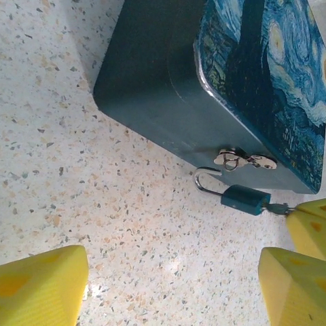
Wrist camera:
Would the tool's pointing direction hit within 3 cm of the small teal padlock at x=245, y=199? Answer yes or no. no
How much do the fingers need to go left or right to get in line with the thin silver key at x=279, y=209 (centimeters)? It comes to 6 cm right.
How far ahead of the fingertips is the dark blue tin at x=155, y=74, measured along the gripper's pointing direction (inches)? About 2 in, forward only.
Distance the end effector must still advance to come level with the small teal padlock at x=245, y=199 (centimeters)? 7 cm more.
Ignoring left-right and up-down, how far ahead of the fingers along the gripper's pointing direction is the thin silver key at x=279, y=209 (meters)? Around 0.06 m forward.
